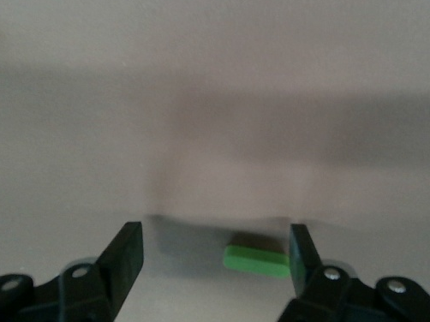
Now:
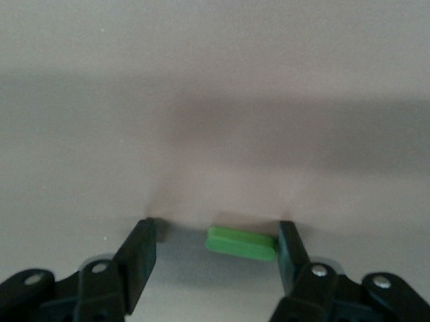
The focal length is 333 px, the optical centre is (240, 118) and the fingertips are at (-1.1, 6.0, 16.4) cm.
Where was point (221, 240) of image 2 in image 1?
[237, 259]
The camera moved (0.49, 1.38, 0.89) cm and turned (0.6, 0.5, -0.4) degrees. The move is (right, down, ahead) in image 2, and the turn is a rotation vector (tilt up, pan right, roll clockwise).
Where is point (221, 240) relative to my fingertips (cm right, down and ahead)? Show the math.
In image 1: (237, 259)
Lens distortion: small
Corrected for the turn = (237, 259) rotated by (-0.6, -0.5, 0.4) degrees = (233, 263)
Shift in y = 263 - 240 = 23 px
Pixels from centre = 263 - 118 = 145 px
Depth = (focal length * move down - pixels from centre * move ahead) / shift = (333 * 1.38 - 145 * 0.89) / 23 = (459.54 - 129.05) / 23 = 330.49 / 23 = 14.4 cm
Right of the camera = (x - centre x) * depth / focal length = (221 - 240) * 14.4 / 333 = -0.8 cm
Down from the camera = (y - centre y) * depth / focal length = (240 - 118) * 14.4 / 333 = 5.3 cm
From the fingertips = (right, down, depth) - fingertips = (-0.8, 5.3, 14.4) - (-1.1, 6.0, 16.4) = (0.3, -0.7, -2.0) cm
Between the fingers? yes
